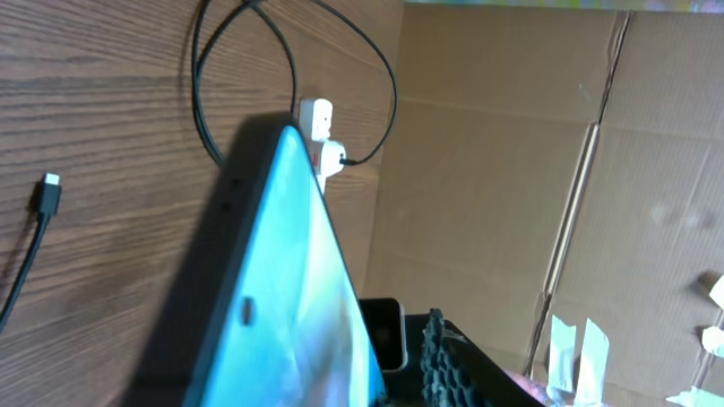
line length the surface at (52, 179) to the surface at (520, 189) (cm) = 80.0
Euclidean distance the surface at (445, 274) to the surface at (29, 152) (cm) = 82.0
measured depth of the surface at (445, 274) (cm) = 90.9
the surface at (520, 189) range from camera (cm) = 81.6
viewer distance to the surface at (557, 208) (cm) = 79.5
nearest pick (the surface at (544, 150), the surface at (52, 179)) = surface at (52, 179)
